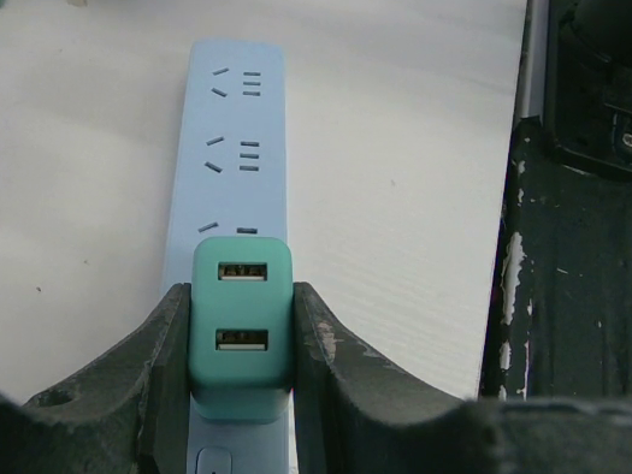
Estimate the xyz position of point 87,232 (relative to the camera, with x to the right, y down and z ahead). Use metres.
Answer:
(-0.096, -0.002, 0.207)

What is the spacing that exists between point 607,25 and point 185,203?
0.247 m

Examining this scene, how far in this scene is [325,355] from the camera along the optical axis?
0.093 m

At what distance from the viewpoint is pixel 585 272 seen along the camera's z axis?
244 mm

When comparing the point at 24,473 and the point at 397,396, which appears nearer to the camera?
the point at 24,473

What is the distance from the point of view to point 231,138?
21.2 cm

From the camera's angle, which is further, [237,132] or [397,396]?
[237,132]

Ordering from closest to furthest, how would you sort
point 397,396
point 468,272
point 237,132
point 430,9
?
1. point 397,396
2. point 237,132
3. point 468,272
4. point 430,9

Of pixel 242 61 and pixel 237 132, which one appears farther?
pixel 242 61

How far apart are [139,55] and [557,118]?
0.722 feet

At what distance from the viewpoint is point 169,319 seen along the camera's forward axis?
0.357ft

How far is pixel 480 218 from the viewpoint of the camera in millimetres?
251

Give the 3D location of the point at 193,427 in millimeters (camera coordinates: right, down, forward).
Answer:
(-36, 56, 150)

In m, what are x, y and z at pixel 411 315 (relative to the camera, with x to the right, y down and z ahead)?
(0.038, 0.032, 0.218)

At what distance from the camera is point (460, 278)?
0.232 metres

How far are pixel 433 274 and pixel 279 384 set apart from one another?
4.99 inches

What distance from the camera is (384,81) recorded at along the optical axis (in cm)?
28.9

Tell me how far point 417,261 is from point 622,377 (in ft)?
0.294

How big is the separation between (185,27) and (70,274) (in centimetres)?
16.1

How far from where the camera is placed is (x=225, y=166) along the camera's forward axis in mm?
204

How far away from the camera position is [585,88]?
29.8 cm

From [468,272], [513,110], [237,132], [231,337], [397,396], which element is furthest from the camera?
[513,110]

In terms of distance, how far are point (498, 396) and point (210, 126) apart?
0.155 metres
